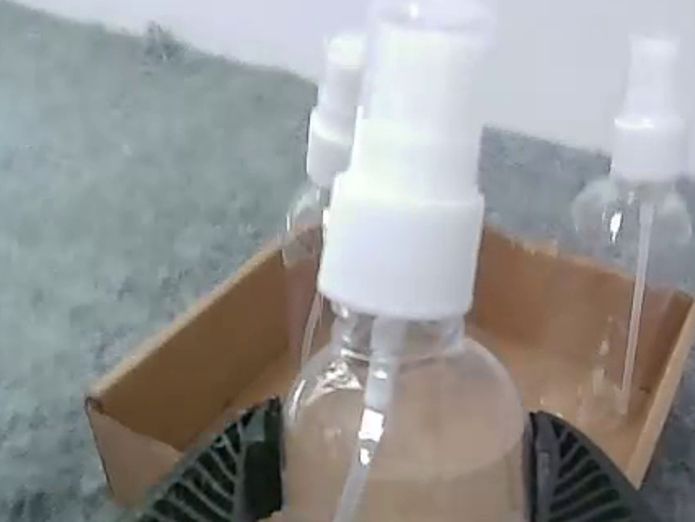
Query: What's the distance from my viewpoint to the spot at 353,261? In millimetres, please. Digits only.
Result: 101
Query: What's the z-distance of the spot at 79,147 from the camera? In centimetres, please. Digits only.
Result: 46.7
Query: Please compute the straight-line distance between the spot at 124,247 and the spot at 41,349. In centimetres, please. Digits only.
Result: 7.8
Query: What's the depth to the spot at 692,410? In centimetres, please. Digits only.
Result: 29.0
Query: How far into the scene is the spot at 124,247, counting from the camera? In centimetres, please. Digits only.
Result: 38.6
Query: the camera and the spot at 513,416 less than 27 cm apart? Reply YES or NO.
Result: YES
